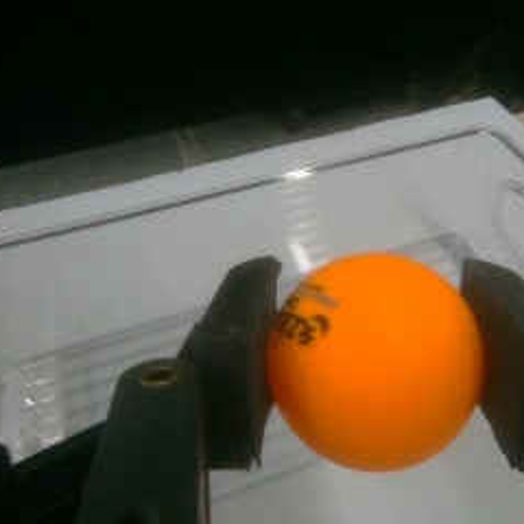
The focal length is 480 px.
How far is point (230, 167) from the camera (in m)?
0.321
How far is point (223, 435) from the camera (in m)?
0.072
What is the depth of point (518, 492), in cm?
19.2
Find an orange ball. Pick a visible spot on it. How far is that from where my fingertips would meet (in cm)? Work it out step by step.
Where the fingertips would meet: at (362, 289), depth ~ 11.2 cm
Orange ball: at (374, 348), depth ~ 7.6 cm
Ahead = object depth - fingertip depth = 7.6 - 11.2 = -3.6 cm
Right of the fingertips ~ -0.1 cm
Down from the fingertips ~ 0.7 cm
Straight-line distance = sqrt(ahead**2 + right**2 + down**2) = sqrt((-3.6)**2 + (-0.1)**2 + 0.7**2) = 3.7 cm
